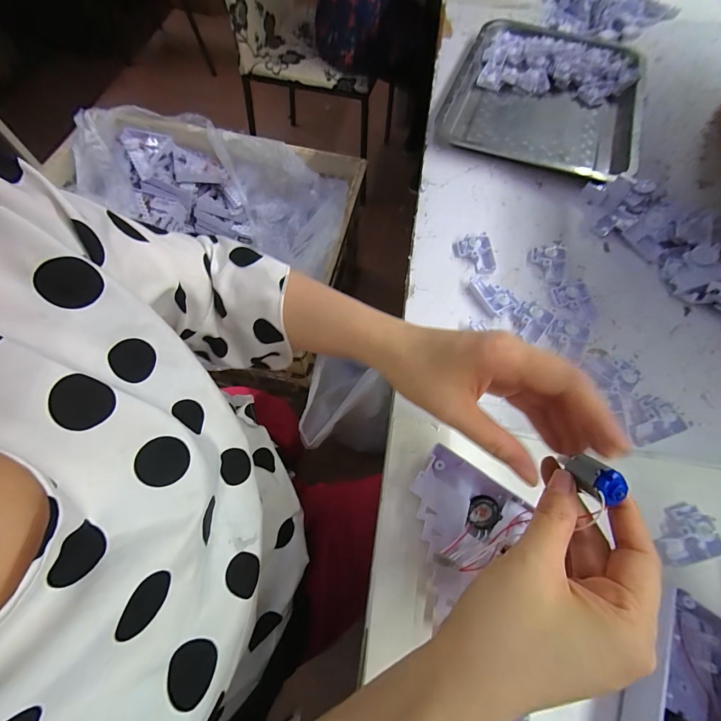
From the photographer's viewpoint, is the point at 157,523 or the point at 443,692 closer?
the point at 443,692

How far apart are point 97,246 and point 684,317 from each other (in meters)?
0.53

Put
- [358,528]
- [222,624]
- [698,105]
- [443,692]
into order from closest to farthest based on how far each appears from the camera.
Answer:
[443,692]
[222,624]
[358,528]
[698,105]

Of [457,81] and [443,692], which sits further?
[457,81]

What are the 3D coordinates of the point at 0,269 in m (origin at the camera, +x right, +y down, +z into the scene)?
(-0.186, -0.047, 0.171)

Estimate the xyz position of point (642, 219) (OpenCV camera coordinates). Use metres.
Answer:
(0.316, -0.159, 0.372)

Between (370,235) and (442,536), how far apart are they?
1153 millimetres

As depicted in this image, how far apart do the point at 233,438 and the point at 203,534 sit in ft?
0.29

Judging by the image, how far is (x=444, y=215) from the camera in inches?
15.82

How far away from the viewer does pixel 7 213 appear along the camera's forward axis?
0.17 meters

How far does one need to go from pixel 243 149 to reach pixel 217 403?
91.8 centimetres

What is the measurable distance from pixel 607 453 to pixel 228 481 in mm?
270

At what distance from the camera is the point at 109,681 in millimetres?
162

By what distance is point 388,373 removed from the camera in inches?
9.18

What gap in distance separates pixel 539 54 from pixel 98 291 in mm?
717

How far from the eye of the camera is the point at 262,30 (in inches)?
44.09

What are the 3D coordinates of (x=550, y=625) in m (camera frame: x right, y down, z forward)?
(0.082, 0.115, 0.145)

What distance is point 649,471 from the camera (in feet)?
0.95

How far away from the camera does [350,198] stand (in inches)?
33.50

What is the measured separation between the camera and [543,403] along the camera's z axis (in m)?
0.21

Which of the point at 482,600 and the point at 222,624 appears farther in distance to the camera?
the point at 222,624

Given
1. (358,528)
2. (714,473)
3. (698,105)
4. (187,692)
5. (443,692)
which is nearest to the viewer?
(443,692)

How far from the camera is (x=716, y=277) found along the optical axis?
0.34 meters
